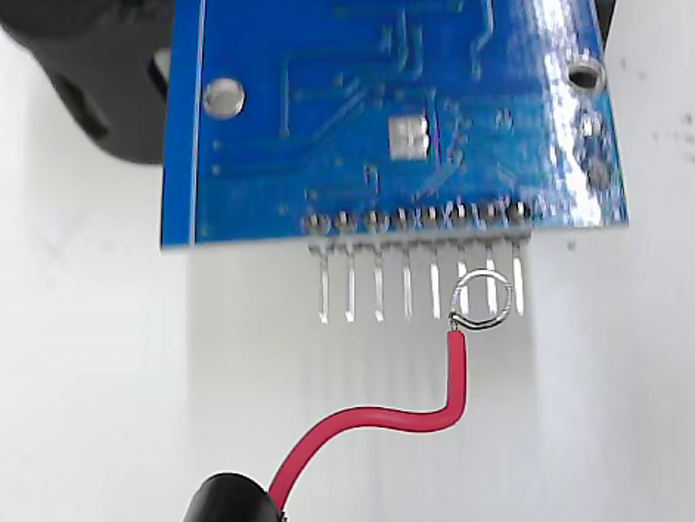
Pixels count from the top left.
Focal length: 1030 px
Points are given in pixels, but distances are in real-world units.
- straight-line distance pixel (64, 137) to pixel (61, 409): 80 millimeters
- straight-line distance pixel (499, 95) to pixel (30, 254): 148 millimeters
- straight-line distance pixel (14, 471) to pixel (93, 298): 52 millimeters
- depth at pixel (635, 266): 248 millimeters
